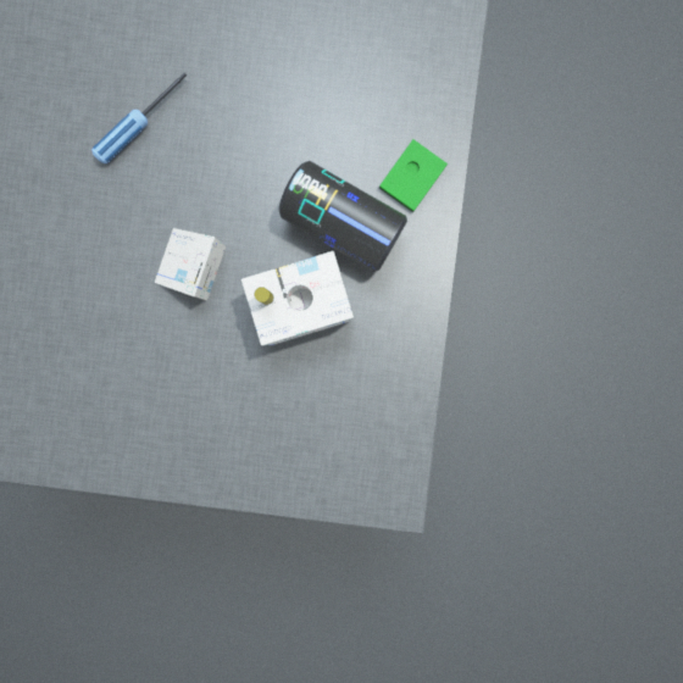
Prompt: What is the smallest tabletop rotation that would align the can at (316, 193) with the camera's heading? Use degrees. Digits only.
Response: 60

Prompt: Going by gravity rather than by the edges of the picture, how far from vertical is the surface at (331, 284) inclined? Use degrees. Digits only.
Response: 90

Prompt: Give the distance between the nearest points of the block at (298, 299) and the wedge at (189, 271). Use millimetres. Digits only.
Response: 45

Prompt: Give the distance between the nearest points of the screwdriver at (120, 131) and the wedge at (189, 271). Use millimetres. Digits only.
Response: 99

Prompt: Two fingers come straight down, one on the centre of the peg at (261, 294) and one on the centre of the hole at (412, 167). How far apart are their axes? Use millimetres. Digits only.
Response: 212

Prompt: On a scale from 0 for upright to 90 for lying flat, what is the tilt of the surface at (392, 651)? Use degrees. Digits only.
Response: 90

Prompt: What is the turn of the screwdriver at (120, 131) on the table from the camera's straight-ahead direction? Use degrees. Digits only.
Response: 46

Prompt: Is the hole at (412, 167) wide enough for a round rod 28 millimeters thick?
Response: No.

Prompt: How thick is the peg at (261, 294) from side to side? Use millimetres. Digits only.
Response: 14

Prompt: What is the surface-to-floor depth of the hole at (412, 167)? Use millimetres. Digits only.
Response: 5

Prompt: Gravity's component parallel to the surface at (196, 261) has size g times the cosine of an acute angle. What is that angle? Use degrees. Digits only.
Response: 54

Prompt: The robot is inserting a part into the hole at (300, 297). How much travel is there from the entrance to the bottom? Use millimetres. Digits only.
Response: 33

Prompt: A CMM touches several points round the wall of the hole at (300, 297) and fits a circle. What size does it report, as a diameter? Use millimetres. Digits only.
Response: 26

